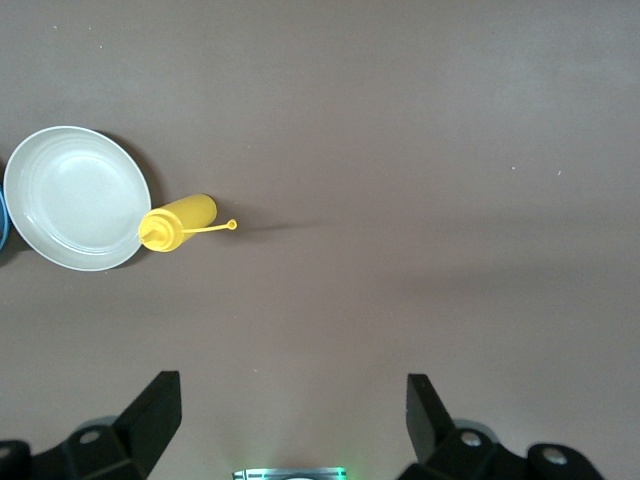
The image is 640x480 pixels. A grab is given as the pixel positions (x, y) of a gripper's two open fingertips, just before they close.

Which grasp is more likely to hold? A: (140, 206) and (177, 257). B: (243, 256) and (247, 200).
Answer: A

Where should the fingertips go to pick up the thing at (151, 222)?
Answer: [[160, 254], [170, 202]]

